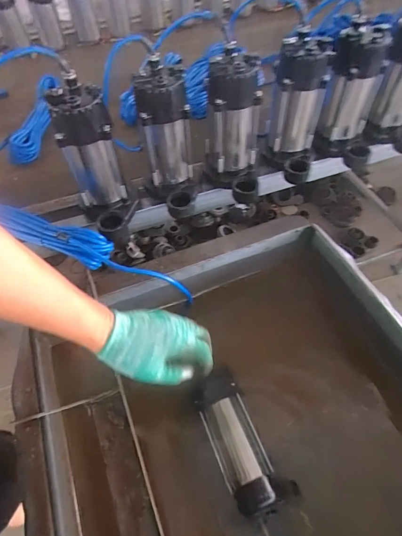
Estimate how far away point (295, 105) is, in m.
0.623
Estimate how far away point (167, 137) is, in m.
0.574
